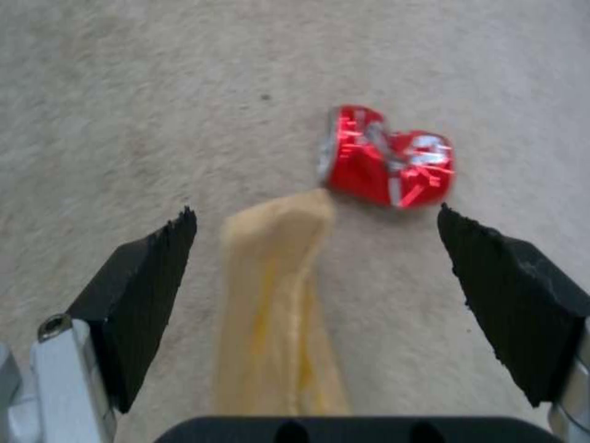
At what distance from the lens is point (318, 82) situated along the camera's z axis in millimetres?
314

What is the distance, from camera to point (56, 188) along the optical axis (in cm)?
20.5

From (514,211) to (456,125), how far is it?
0.344ft

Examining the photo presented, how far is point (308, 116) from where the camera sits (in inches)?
11.72

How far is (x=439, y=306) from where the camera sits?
0.294 meters

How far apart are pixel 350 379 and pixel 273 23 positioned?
0.887 feet

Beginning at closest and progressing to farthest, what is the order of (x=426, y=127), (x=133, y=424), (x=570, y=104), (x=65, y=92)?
(x=133, y=424) → (x=65, y=92) → (x=426, y=127) → (x=570, y=104)

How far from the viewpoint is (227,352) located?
0.220 m

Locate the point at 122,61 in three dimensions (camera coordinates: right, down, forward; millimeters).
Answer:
(-142, -96, 245)

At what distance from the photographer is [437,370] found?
0.892 ft

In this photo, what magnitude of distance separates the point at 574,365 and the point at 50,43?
326mm

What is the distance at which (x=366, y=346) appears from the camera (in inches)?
10.04

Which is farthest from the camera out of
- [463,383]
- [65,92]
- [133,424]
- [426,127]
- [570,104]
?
[570,104]

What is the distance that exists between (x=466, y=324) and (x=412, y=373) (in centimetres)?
8.0

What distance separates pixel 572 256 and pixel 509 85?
196mm

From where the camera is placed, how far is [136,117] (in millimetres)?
236

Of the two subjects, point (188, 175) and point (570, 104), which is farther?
point (570, 104)

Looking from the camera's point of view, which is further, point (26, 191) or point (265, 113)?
point (265, 113)

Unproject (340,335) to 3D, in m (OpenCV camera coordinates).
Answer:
(0.037, 0.074, 0.250)

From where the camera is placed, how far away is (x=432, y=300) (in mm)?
294

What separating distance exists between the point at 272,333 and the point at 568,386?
0.580 feet

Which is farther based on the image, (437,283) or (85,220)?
(437,283)

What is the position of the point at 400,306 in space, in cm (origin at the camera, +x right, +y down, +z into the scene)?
(9.8, 6.2, 27.8)
